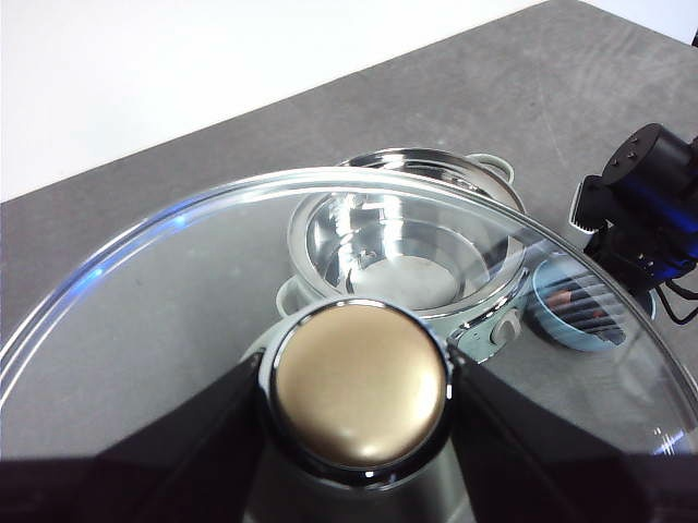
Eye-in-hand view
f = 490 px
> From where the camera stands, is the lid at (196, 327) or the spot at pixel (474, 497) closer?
The spot at pixel (474, 497).
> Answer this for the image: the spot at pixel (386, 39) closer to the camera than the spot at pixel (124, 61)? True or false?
False.
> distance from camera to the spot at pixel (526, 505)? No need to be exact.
8cm.
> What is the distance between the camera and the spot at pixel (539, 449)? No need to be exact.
8cm.
